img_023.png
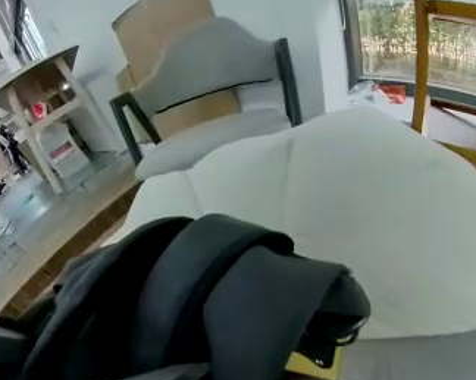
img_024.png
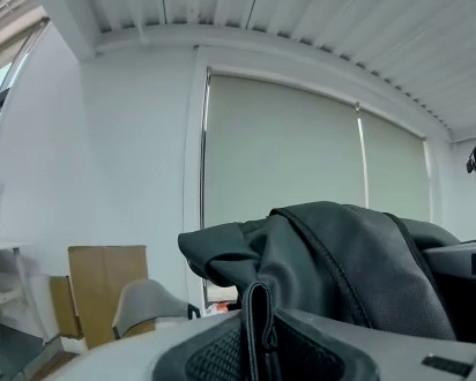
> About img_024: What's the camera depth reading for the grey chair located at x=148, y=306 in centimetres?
94.5 cm
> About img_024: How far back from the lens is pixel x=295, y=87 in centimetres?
170.0 cm
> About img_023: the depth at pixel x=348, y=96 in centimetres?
79.8 cm
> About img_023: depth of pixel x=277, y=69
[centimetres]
68.2 cm
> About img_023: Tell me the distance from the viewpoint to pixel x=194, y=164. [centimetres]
54.0 cm
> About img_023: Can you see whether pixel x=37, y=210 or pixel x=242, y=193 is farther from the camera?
pixel x=37, y=210
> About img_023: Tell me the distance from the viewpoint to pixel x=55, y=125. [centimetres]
150.0 cm
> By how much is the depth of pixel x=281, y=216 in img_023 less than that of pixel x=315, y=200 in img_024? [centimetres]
108.0 cm
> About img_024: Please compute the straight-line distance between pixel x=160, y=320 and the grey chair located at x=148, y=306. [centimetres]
20.3 cm
